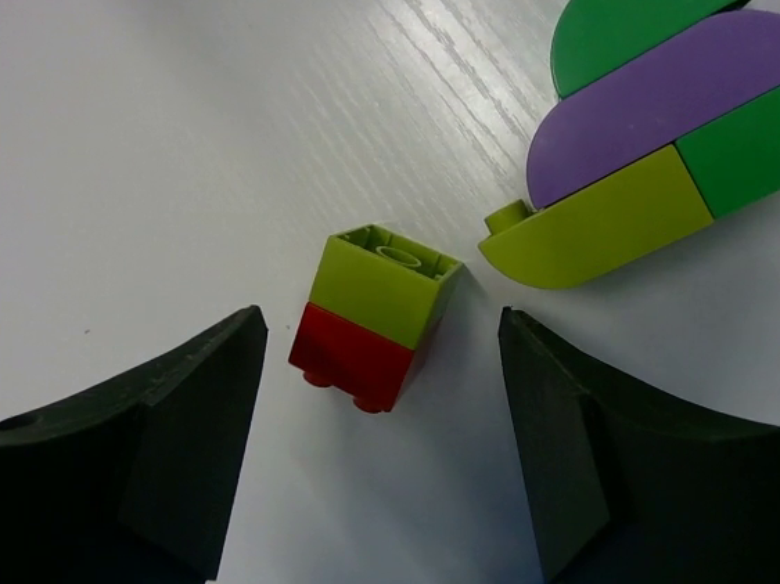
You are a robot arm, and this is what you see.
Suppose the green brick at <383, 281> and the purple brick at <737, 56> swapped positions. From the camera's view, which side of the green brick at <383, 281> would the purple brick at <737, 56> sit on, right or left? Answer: Left.
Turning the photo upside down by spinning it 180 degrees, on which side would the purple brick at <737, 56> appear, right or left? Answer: Left.
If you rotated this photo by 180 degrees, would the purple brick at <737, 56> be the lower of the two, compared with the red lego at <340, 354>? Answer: Yes.
